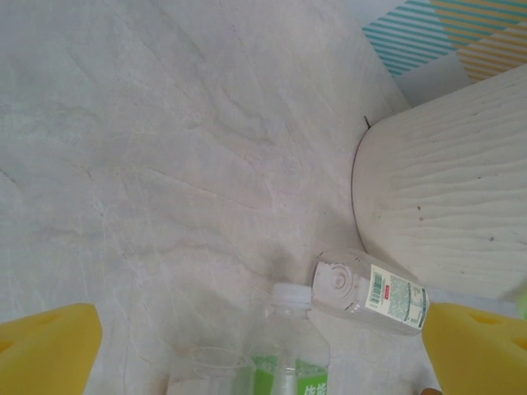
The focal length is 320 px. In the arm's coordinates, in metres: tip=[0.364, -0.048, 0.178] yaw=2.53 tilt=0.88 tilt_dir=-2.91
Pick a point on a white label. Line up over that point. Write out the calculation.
White label: at (398, 298)
Where the gripper would land: (110, 281)
Error right in the image ≈ 0.233 m
Error up in the image ≈ -0.024 m
Image right, in the arm's axes = (cos(yaw), sin(yaw)) = (cos(2.53), sin(2.53)) = (-0.819, 0.574)
Image up, in the arm's axes = (-sin(yaw), cos(yaw)) = (-0.574, -0.819)
Move = error right · image right + error up · image up = 0.233 · (-0.819, 0.574) + (-0.024) · (-0.574, -0.819) = (-0.177, 0.153) m
New position = tip + move = (0.364, -0.048) + (-0.177, 0.153) = (0.187, 0.105) m
Length of the move = √((-0.177)² + 0.153²) = 0.234 m
Lined up to begin with (within 0.02 m)? 0.234 ≥ 0.02, so no
